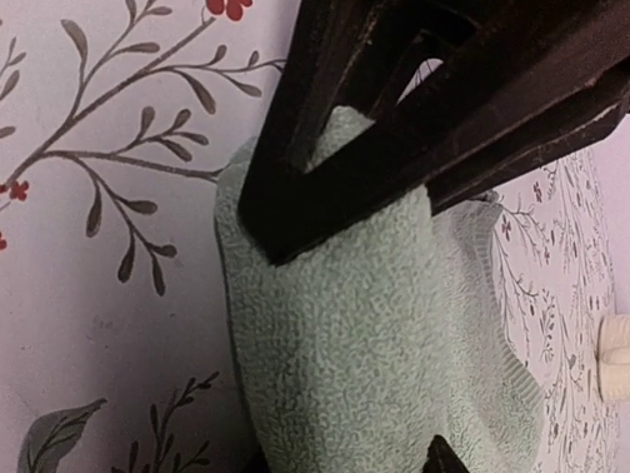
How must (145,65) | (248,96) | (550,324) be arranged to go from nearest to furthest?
(145,65) < (248,96) < (550,324)

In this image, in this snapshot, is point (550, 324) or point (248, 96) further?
point (550, 324)

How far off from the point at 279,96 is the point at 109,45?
4.6 centimetres

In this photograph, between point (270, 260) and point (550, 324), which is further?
point (550, 324)

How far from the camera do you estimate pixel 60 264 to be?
0.241ft

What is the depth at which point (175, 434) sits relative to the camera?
0.083m

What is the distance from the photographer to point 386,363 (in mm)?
73

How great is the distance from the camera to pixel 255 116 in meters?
0.113

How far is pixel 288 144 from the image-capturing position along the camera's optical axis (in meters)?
0.076

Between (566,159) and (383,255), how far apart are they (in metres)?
0.379

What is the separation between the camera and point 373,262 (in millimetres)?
76

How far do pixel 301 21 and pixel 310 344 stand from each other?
59 millimetres

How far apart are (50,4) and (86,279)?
0.206 feet

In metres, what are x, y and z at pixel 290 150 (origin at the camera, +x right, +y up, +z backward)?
(-0.005, 0.016, -0.077)

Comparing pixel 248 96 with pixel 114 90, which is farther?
pixel 248 96

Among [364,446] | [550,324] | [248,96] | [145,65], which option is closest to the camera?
[364,446]

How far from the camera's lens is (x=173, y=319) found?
0.088 m

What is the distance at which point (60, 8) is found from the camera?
77mm

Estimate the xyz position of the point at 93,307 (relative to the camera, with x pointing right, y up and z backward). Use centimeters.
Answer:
(-4.4, -1.4, -7.7)

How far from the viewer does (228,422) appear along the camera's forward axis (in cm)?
9.2

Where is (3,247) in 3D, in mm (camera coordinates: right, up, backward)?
(-59, -2, -66)
